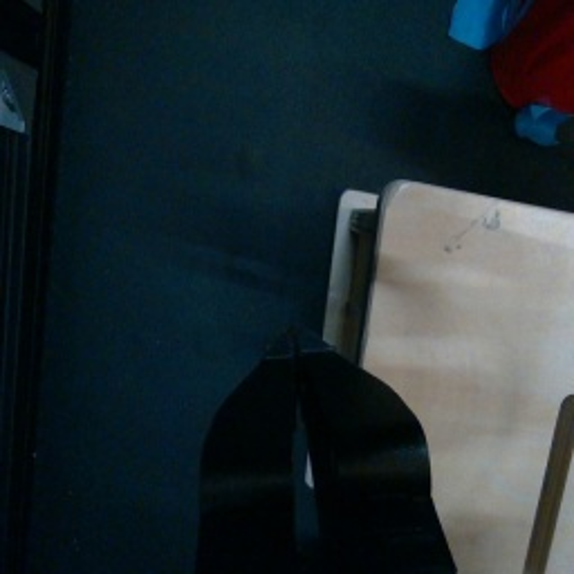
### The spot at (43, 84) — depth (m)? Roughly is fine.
0.22

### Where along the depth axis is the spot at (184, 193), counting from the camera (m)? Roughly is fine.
0.23

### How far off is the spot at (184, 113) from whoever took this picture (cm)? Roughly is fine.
22

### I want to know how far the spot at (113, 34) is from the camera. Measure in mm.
216

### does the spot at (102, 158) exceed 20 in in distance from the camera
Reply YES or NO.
NO

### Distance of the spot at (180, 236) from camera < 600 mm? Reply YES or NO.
YES

